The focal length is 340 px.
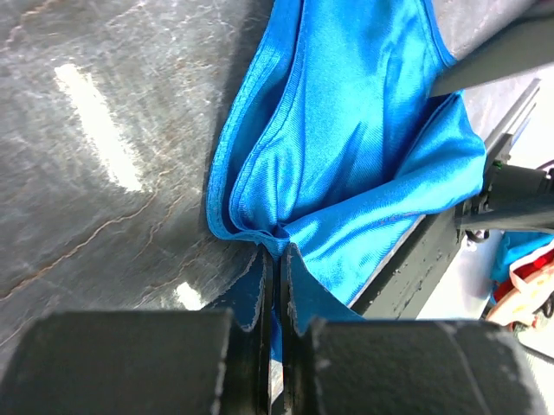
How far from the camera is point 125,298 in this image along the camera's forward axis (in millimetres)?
115

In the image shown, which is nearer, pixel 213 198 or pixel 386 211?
pixel 213 198

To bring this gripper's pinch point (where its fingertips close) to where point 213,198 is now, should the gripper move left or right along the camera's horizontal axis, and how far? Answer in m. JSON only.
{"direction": "left", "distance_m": 0.024}

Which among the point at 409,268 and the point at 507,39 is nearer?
the point at 507,39

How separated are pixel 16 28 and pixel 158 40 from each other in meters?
0.035

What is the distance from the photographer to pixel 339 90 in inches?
6.82

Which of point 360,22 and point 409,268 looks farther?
point 409,268

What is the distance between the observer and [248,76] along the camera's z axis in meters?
0.126

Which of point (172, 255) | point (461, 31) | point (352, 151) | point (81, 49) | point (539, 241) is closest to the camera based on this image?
point (81, 49)

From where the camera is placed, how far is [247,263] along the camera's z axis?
15.6 cm

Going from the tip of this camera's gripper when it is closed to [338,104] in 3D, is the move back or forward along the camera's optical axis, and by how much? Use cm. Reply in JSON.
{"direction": "forward", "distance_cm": 2.7}

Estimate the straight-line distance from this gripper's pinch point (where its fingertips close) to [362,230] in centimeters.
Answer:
7.0

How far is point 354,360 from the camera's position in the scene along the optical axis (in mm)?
31

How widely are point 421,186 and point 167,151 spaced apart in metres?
0.166

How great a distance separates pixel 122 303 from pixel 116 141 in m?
0.055

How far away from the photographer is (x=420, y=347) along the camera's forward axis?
0.032m

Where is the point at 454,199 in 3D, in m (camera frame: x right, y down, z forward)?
(0.126, -0.007, 0.247)

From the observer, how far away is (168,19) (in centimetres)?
10.1

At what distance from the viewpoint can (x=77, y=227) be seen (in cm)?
9.8

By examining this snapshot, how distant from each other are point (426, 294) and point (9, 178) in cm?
40.2

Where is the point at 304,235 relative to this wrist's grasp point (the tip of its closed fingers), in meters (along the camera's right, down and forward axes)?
(0.012, -0.006, 0.016)

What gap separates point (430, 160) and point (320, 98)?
120 millimetres

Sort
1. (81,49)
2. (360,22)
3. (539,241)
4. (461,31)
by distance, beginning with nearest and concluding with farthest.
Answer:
(81,49)
(360,22)
(461,31)
(539,241)

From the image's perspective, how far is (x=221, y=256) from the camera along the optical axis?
143 millimetres

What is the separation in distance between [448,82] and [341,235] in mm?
92

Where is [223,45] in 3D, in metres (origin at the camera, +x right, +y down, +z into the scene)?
(-0.020, -0.057, 0.117)

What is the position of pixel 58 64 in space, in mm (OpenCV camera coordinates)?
(-56, -36, 84)
